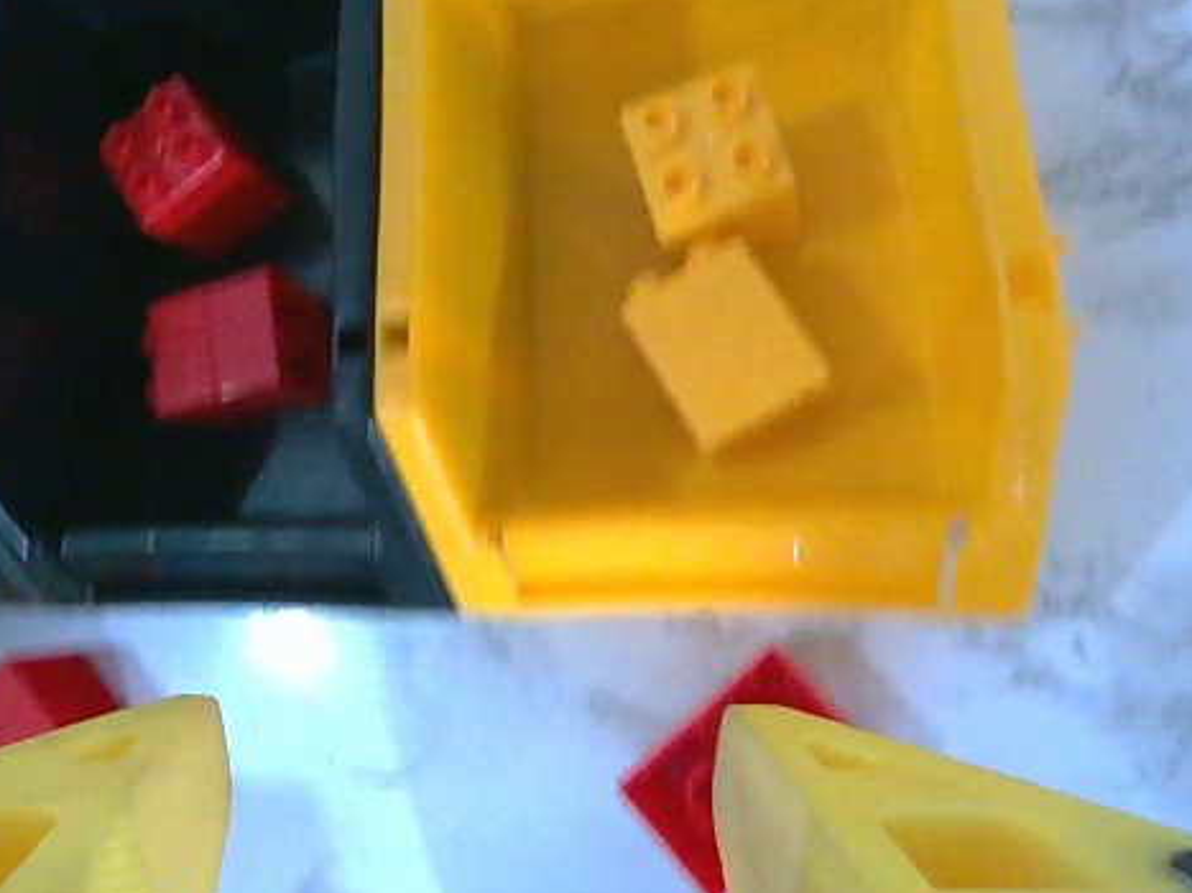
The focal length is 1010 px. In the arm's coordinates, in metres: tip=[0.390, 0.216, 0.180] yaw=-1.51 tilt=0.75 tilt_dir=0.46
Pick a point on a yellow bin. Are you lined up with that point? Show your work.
Yellow bin: pixel (493, 128)
Going straight down, the gripper lands at: (708, 672)
Gap right in the picture ≈ -0.040 m
Gap up in the picture ≈ 0.133 m
Picture right, in the arm's axes = (cos(yaw), sin(yaw)) = (cos(-1.51), sin(-1.51)) = (0.061, -0.998)
Picture up, in the arm's axes = (-sin(yaw), cos(yaw)) = (0.998, 0.061)
Move = gap right · picture right + gap up · picture up = -0.040 · (0.061, -0.998) + 0.133 · (0.998, 0.061) = (0.130, 0.048) m
Target = tip + move = (0.390, 0.216) + (0.130, 0.048) = (0.520, 0.264) m
Length of the move = √(0.130² + 0.048²) = 0.139 m
Lined up (within 0.02 m)? 0.139 ≥ 0.02, so no
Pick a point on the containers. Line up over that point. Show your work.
Containers: pixel (468, 386)
Going straight down, the gripper lands at: (708, 672)
Gap right in the picture ≈ -0.041 m
Gap up in the picture ≈ 0.063 m
Picture right, in the arm's axes = (cos(yaw), sin(yaw)) = (cos(-1.51), sin(-1.51)) = (0.061, -0.998)
Picture up, in the arm's axes = (-sin(yaw), cos(yaw)) = (0.998, 0.061)
Move = gap right · picture right + gap up · picture up = -0.041 · (0.061, -0.998) + 0.063 · (0.998, 0.061) = (0.060, 0.045) m
Target = tip + move = (0.390, 0.216) + (0.060, 0.045) = (0.450, 0.261) m
Length of the move = √(0.060² + 0.045²) = 0.075 m
Lined up before the move (within 0.02 m)? 0.075 ≥ 0.02, so no
